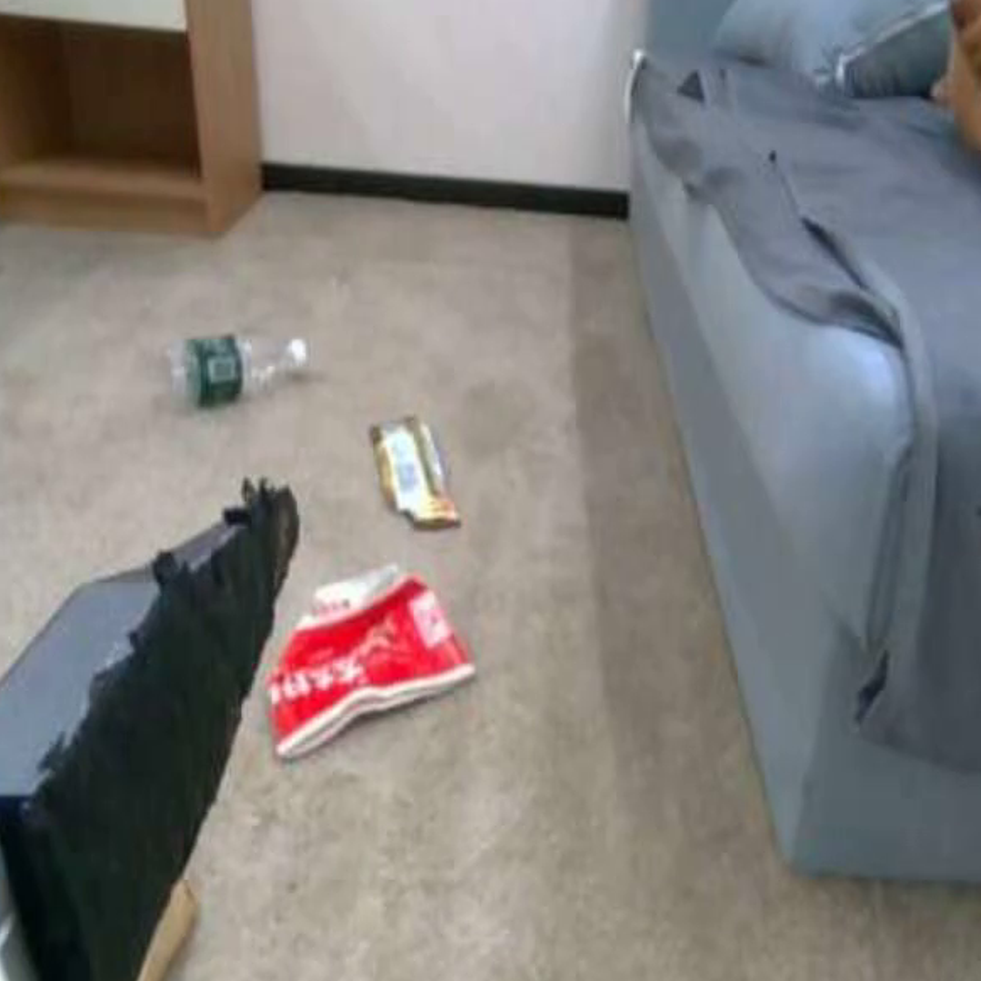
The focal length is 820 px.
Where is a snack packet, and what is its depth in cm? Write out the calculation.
Pixel: (367, 659)
Opposite edges: (267, 692), (445, 611)
Apparent span = sqrt((445 - 267)^2 + (692 - 611)^2) = 196 px
Physical span ≈ 15.3 cm
Distance = focal length * physical span / apparent span = 820 * 15.3 / 196 = 64.0 cm
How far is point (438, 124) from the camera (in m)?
1.79
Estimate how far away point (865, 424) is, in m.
0.42
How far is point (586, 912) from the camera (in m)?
0.55
